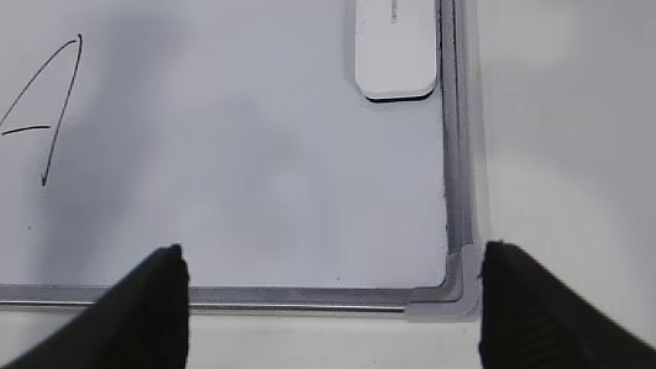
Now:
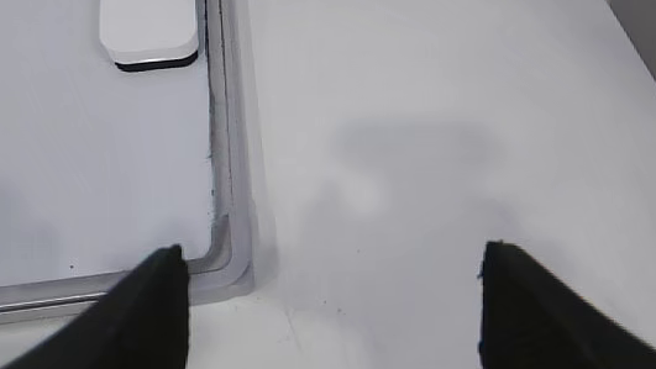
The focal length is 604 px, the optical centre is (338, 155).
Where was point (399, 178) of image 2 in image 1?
[619, 227]
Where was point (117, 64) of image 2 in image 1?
[367, 98]
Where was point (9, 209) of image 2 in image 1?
[288, 222]
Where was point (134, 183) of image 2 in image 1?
[381, 210]
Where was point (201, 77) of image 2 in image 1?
[436, 109]
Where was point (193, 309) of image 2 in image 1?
[428, 325]
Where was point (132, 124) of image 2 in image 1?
[378, 153]
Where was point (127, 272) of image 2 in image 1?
[378, 289]
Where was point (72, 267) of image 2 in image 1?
[337, 278]
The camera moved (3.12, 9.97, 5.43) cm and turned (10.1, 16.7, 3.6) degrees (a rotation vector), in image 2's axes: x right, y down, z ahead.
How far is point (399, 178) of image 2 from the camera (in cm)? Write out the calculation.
Same point in image 1: (619, 227)
Lens distortion: small
Corrected for the turn = (619, 227) rotated by (-10.1, -16.7, -3.6) degrees = (438, 316)
Parallax in y = 316 − 178 = 138 px
Pixels from centre = 316 − 155 = 161 px
Depth = (focal length × move down − pixels from centre × move ahead) ÷ parallax = (604 × 9.97 − 161 × 5.43) ÷ 138 = (6021.88 − 874.23) ÷ 138 = 5147.65 ÷ 138 = 37.3 cm
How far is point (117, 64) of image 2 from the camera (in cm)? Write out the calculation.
Same point in image 1: (367, 98)
Lens distortion: small
Corrected for the turn = (367, 98) rotated by (-10.1, -16.7, -3.6) degrees = (187, 209)
Parallax in y = 209 − 64 = 145 px
Pixels from centre = 209 − 155 = 54 px
Depth = (focal length × move down − pixels from centre × move ahead) ÷ parallax = (604 × 9.97 − 54 × 5.43) ÷ 145 = (6021.88 − 293.22) ÷ 145 = 5728.66 ÷ 145 = 39.5 cm
